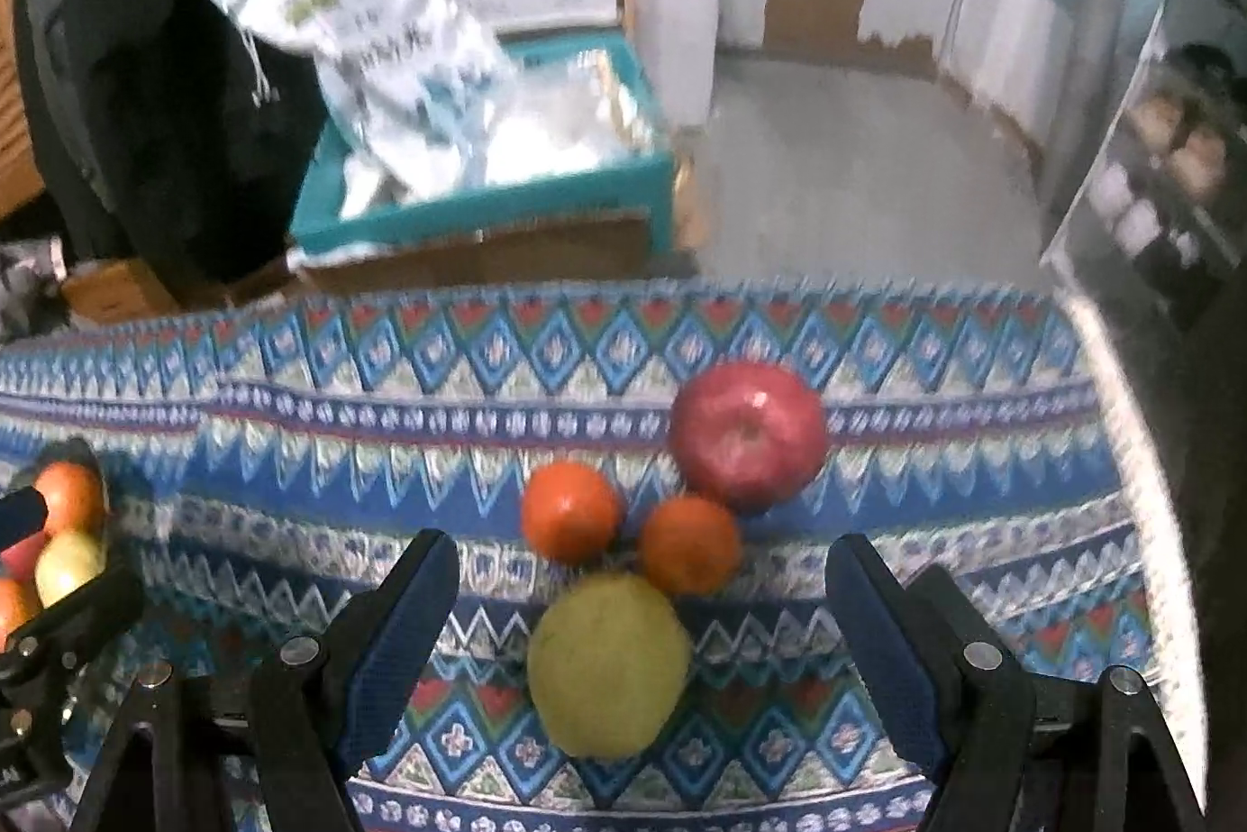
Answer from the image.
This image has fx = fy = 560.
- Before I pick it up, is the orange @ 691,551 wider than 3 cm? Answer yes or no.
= Yes
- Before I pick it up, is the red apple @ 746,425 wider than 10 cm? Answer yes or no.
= No
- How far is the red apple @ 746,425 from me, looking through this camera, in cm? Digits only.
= 23.1
